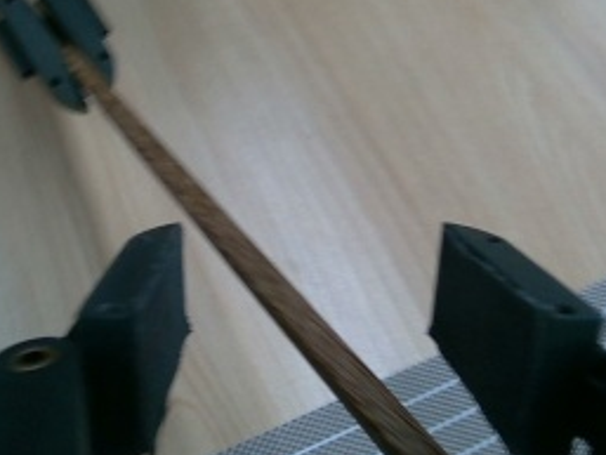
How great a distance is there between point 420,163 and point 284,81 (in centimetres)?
8.3

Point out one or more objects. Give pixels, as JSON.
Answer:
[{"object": "chopstick", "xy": [239, 258]}]

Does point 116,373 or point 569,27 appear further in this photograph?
point 569,27

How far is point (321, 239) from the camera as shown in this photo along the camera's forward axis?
0.236 meters

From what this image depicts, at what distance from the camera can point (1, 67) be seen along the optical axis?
0.251 metres

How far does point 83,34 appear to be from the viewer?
0.534 ft

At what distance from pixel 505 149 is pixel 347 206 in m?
0.091

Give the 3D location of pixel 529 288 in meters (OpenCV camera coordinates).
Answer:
(0.033, 0.009, 0.077)

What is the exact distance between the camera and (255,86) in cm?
26.6

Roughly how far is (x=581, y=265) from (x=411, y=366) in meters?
0.098

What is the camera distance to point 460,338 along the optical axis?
92mm

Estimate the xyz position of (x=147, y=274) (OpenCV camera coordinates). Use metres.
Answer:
(-0.024, 0.007, 0.078)

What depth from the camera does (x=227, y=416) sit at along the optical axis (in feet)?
0.652

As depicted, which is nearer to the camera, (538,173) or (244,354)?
(244,354)

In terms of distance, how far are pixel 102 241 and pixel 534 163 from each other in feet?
0.702

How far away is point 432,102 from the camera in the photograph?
276 millimetres

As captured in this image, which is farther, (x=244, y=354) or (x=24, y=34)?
(x=244, y=354)

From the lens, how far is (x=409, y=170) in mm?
257
